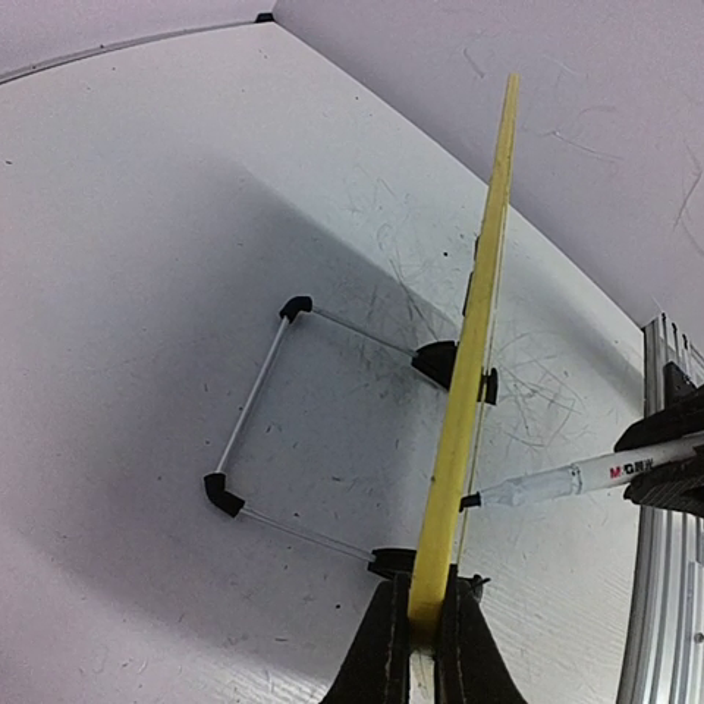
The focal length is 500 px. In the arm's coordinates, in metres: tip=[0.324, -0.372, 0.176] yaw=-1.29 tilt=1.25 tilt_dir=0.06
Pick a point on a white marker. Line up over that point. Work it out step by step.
White marker: pixel (607, 470)
Spot straight below the gripper: (236, 648)
Error right in the image ≈ 0.058 m
Error up in the image ≈ 0.041 m
Image right, in the arm's axes = (cos(yaw), sin(yaw)) = (cos(-1.29), sin(-1.29)) = (0.277, -0.961)
Image up, in the arm's axes = (-sin(yaw), cos(yaw)) = (0.961, 0.277)
Move = error right × image right + error up × image up = 0.058 × (0.277, -0.961) + 0.041 × (0.961, 0.277) = (0.055, -0.044) m
Goal = tip + move = (0.324, -0.372) + (0.055, -0.044) = (0.379, -0.416) m
Distance to move = √(0.055² + (-0.044)²) = 0.070 m
Lined up before the move (within 0.02 m)? 0.070 ≥ 0.02, so no
